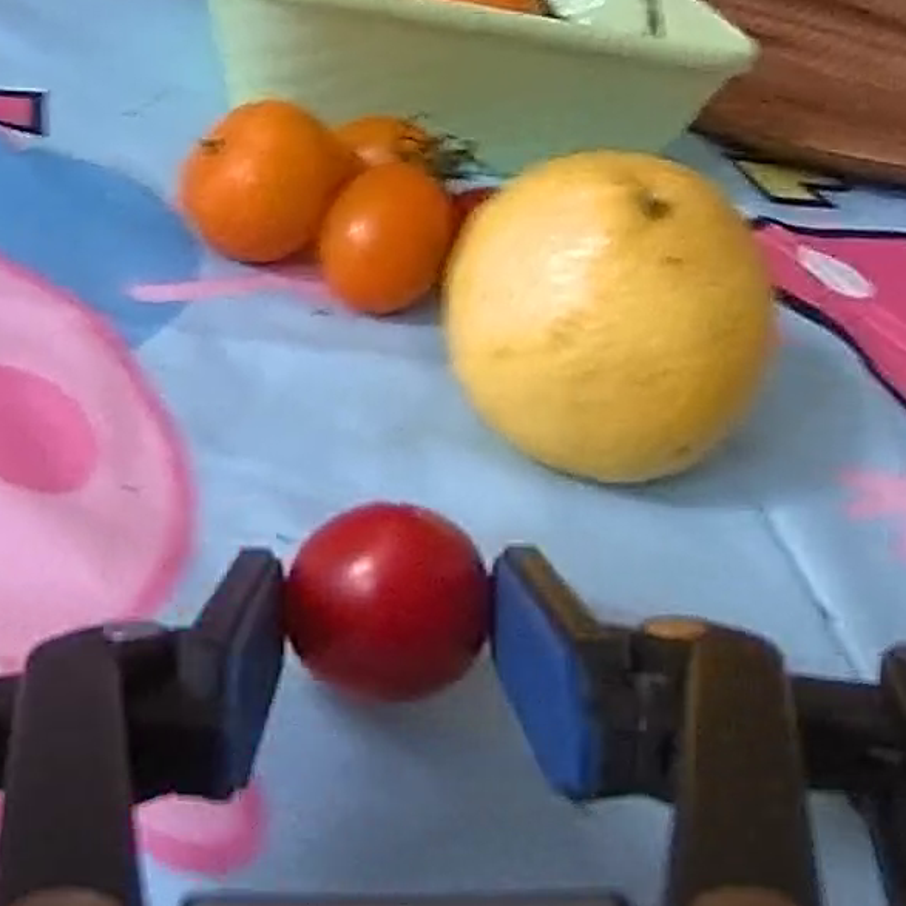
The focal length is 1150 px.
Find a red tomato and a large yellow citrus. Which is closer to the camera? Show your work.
Red tomato: at (385, 619), depth ≈ 14.6 cm
Large yellow citrus: at (608, 315), depth ≈ 19.8 cm
Comparison: 14.6 < 19.8
Answer: red tomato
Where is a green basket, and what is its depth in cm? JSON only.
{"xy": [454, 37], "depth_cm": 29.3}
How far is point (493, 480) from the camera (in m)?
0.217
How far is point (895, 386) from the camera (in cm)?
28.2
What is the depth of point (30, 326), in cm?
22.3
